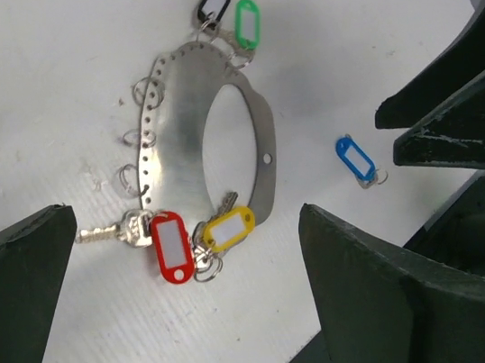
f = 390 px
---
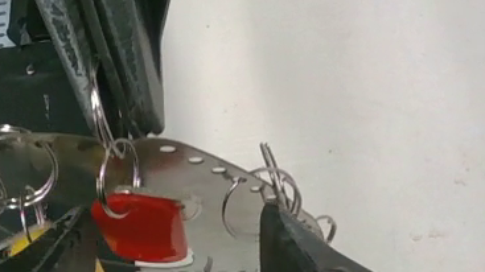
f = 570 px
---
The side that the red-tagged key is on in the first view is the left.
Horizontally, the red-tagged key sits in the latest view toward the left.
